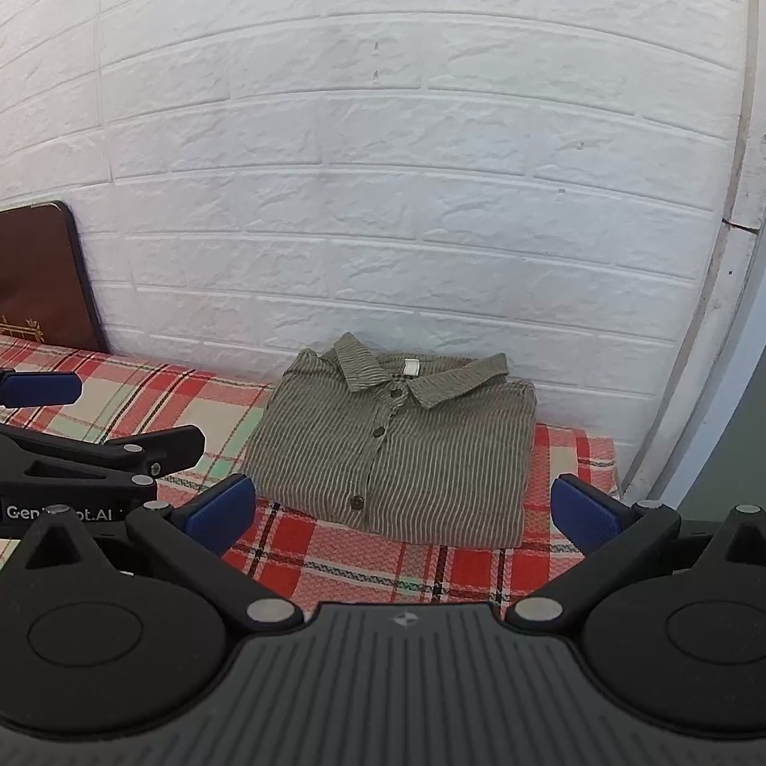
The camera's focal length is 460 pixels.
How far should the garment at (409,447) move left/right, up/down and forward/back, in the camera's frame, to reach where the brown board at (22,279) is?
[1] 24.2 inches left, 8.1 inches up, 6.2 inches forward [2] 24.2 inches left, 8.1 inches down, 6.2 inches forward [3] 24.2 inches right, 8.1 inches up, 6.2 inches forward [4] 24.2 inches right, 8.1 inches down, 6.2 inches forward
[1]
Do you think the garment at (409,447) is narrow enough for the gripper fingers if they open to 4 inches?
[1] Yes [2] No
[2]
